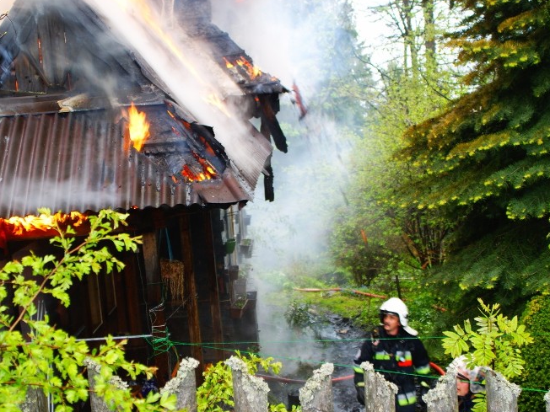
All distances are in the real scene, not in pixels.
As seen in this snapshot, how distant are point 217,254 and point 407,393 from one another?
683 centimetres

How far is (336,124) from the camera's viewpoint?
98.2ft

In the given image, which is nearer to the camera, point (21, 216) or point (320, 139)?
point (21, 216)

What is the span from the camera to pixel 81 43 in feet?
19.0

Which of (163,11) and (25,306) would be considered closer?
(25,306)

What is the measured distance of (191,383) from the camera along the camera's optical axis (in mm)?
2739

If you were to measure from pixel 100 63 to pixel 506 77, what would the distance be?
569 centimetres

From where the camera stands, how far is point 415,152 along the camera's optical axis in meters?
7.98

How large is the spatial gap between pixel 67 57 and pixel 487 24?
19.8ft

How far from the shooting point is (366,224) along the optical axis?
1470 cm

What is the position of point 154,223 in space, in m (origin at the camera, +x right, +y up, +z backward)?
(-1.46, -0.22, -5.77)

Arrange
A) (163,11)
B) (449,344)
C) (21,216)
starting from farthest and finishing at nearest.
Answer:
(163,11) → (21,216) → (449,344)

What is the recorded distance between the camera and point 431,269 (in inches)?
336

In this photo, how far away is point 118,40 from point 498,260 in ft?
19.4

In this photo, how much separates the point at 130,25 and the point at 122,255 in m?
3.91

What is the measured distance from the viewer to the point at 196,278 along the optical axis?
10257 mm

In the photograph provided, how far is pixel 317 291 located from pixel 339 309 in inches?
112

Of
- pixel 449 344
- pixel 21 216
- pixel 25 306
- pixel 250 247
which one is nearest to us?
pixel 25 306

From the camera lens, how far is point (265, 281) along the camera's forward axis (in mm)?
19584

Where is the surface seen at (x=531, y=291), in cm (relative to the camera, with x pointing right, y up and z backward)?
(334, -112, -632)

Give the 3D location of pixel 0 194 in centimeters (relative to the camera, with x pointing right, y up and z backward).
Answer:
(-289, 12, -495)

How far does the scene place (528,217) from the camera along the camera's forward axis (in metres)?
7.15
